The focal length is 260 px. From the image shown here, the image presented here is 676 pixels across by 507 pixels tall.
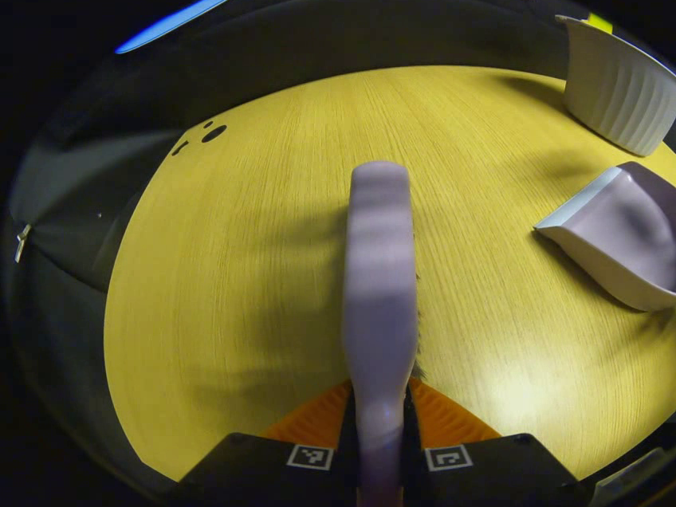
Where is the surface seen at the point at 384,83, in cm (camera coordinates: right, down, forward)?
(5.9, -31.8, 32.5)

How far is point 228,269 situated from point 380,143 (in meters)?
0.204

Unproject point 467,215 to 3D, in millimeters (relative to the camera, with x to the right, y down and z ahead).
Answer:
(99, -35, 178)

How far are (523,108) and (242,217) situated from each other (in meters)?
0.396

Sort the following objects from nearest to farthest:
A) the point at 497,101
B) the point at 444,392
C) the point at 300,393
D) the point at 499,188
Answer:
the point at 444,392 < the point at 300,393 < the point at 499,188 < the point at 497,101

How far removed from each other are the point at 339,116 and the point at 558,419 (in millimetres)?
417

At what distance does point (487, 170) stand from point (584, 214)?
0.103 metres

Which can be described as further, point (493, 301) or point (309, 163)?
point (309, 163)

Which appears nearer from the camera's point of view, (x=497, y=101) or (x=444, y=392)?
(x=444, y=392)

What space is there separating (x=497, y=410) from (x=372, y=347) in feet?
0.350

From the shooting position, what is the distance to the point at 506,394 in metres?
0.109

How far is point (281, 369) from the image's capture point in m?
0.157

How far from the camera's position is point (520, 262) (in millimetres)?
148

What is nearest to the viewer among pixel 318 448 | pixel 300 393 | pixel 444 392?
pixel 318 448

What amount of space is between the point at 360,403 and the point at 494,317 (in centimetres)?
10.7

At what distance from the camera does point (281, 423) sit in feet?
0.271

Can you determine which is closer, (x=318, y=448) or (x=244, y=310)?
(x=318, y=448)

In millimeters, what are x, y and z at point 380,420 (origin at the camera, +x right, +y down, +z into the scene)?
(14, 76, 81)

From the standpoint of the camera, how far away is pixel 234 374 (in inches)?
6.37

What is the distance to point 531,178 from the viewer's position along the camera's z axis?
17.9 cm

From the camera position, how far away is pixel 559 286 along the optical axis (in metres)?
0.130

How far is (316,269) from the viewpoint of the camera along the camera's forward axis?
18.9cm

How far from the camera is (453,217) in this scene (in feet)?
0.591
